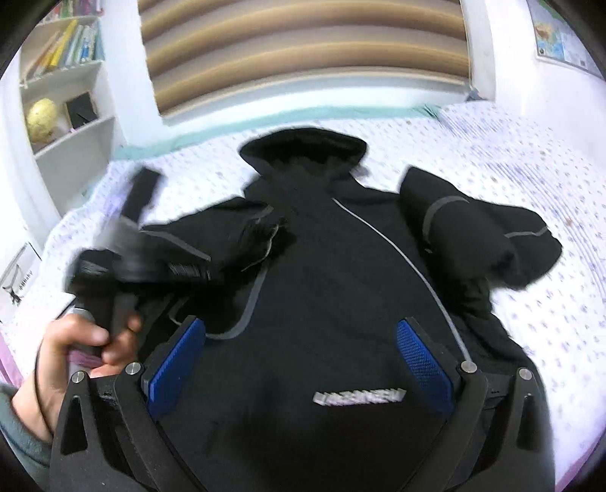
Which of the spot at 375,162 and the black jacket @ 322,265 is at the front, depth-wise?
Answer: The black jacket @ 322,265
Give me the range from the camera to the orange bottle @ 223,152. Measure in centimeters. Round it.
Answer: Orange bottle not visible
